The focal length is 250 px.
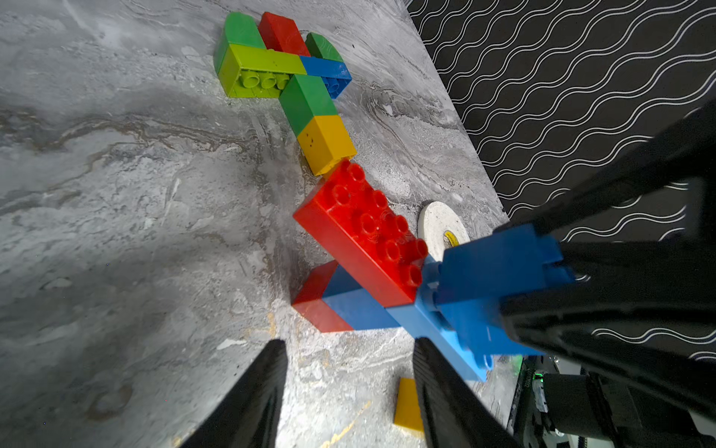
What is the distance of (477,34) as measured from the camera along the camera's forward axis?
0.568m

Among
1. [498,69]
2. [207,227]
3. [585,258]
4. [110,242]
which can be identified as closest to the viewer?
[585,258]

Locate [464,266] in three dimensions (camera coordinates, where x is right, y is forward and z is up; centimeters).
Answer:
(4.8, 10.7, -2.2)

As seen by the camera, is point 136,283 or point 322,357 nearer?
point 136,283

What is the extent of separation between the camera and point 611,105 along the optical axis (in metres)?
0.453

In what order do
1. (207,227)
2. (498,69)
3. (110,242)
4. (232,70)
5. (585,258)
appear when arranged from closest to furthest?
(585,258) → (110,242) → (207,227) → (232,70) → (498,69)

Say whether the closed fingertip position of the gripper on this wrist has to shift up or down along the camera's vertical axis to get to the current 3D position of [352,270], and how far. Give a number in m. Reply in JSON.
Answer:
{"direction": "up", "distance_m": 0.025}

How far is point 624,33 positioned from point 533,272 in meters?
0.608

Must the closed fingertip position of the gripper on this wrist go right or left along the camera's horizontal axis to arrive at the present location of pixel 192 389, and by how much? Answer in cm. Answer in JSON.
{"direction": "left", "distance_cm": 8.2}

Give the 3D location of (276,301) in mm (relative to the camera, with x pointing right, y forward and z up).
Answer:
(-51, 171, -57)

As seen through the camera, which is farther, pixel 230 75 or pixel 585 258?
pixel 230 75

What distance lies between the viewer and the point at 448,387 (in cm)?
6.8

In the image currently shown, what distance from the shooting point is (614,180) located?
0.085m

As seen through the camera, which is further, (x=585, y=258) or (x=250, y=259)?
(x=250, y=259)

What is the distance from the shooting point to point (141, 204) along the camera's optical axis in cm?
14.0

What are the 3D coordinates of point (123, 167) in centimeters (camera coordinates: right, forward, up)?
(-12.8, 14.0, 2.4)

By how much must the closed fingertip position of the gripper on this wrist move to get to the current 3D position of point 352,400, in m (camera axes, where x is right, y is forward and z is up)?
(0.000, 0.087, -0.078)

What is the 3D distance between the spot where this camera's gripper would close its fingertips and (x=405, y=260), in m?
0.046

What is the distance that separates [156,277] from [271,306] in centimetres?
6.6

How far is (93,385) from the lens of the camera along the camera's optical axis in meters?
0.108

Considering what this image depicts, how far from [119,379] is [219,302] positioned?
49 millimetres

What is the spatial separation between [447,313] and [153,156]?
0.181 metres

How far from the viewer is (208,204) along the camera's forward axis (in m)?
0.163

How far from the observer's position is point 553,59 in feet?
1.613

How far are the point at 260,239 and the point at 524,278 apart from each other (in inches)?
6.09

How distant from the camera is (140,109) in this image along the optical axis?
0.156 meters

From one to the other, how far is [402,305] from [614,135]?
59.6 cm
